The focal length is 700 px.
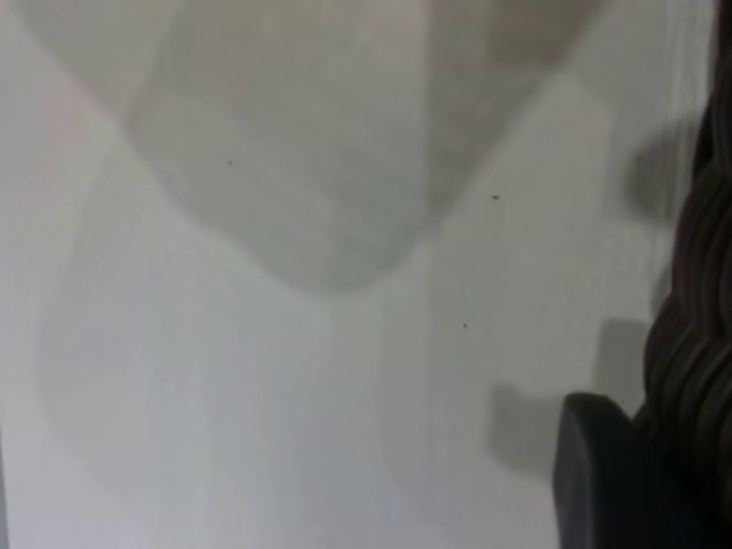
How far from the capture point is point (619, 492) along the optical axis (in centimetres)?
9.3

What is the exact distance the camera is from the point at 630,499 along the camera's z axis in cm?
9.2

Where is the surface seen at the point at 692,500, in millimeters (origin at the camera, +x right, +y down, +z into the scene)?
(46, 32, 103)

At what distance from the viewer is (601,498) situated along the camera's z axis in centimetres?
9.2

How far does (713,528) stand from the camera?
0.098 meters

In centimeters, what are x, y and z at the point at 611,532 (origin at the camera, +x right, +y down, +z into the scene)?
(2.8, 3.0, 8.4)

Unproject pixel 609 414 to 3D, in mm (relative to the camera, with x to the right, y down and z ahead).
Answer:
(39, 22, 116)

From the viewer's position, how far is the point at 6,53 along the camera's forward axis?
0.301m

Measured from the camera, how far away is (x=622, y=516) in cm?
8.8

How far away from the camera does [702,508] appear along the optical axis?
0.330ft

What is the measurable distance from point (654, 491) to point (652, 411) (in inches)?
1.03

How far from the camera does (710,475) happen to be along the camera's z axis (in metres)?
0.100

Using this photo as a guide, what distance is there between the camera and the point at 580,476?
0.105 meters
